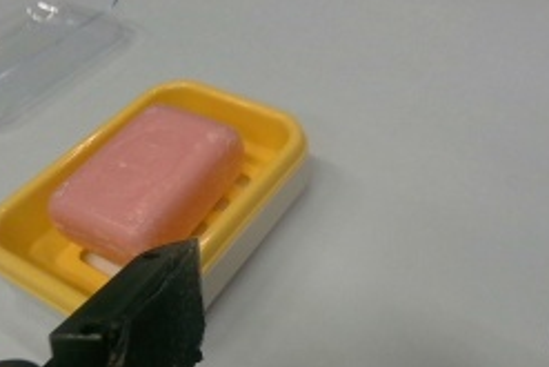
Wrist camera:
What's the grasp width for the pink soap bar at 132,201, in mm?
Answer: Approximately 77 millimeters.
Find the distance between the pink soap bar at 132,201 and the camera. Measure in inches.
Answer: Somewhere near 7.5 inches.
